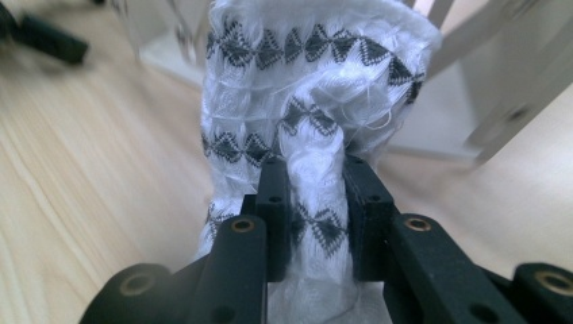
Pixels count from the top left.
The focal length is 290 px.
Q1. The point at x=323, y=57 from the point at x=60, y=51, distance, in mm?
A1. Close to 220 millimeters.

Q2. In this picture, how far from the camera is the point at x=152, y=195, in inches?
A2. About 6.5 inches from the camera.

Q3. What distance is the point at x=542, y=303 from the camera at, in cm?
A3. The point at x=542, y=303 sits about 5.1 centimeters away.

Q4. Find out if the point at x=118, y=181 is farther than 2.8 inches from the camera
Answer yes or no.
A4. Yes.

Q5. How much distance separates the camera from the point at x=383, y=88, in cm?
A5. It's about 8.8 centimeters away.

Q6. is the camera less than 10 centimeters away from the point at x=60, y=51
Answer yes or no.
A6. No.

